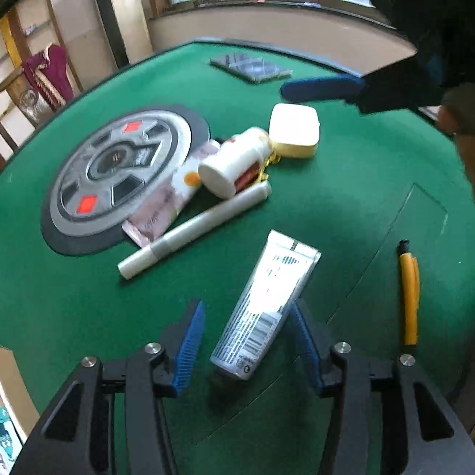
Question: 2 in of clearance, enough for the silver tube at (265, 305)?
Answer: yep

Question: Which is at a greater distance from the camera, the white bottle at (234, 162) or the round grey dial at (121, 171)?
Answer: the round grey dial

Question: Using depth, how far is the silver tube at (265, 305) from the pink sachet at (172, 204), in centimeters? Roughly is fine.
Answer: 10 cm

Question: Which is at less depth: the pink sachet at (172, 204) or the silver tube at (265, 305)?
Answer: the silver tube

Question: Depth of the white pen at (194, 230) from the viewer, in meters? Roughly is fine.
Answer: 0.15 m

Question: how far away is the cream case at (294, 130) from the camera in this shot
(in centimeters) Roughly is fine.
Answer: 18 cm

